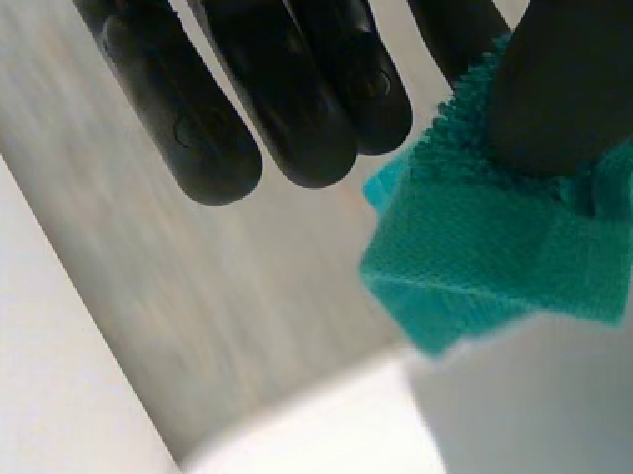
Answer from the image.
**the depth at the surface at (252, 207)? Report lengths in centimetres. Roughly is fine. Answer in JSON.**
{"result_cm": 61}

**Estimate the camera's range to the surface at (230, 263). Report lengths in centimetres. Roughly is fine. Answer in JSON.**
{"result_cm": 62}

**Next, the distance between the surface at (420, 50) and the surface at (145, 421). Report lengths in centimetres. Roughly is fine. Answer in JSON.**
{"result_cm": 42}

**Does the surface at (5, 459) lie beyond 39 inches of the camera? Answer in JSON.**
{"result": false}

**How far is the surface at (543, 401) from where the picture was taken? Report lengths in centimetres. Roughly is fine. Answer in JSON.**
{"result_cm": 40}

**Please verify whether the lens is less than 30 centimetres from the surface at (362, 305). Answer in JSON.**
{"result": false}

